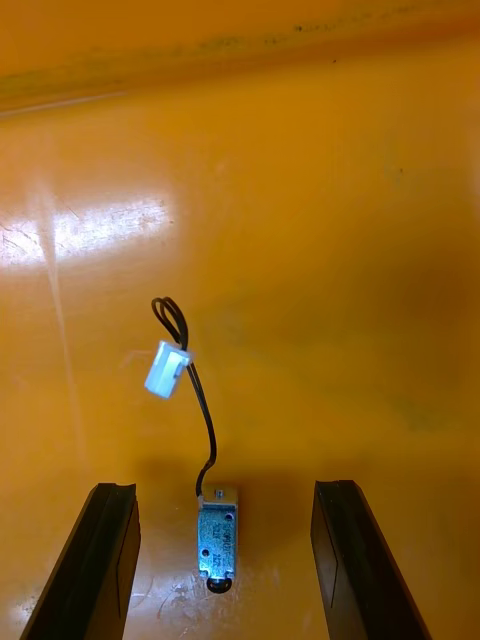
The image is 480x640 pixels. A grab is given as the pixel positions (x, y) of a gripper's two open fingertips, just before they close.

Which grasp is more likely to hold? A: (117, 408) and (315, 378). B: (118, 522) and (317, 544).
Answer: B

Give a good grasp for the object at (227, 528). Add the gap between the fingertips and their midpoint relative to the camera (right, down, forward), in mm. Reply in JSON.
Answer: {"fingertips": [[162, 533], [274, 533]], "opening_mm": 32, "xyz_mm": [-3, 64, 112]}

